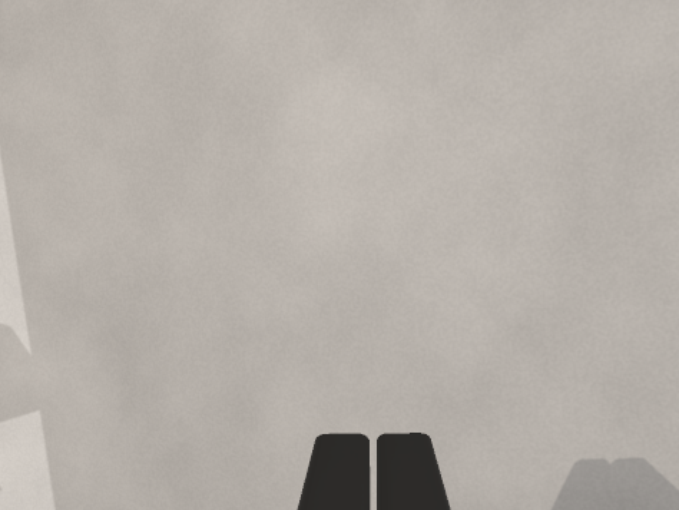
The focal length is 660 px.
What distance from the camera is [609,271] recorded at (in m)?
0.136

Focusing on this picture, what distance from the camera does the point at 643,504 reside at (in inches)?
5.38

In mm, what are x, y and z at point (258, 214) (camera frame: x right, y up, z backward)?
(-20, 10, -162)

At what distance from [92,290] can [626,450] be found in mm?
138

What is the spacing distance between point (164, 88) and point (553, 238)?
10.1 cm

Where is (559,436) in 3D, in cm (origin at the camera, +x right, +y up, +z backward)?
(4.8, -4.0, -14.2)

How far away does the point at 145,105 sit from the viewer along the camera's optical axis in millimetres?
170

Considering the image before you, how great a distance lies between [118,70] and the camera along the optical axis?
172 millimetres

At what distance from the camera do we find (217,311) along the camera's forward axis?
167 mm

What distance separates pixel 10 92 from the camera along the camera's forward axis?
0.184 metres

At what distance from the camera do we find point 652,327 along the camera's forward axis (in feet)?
0.441

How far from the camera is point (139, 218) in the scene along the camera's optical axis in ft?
0.568

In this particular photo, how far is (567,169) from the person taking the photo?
138 mm

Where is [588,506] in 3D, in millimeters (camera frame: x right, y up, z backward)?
(54, -55, -140)
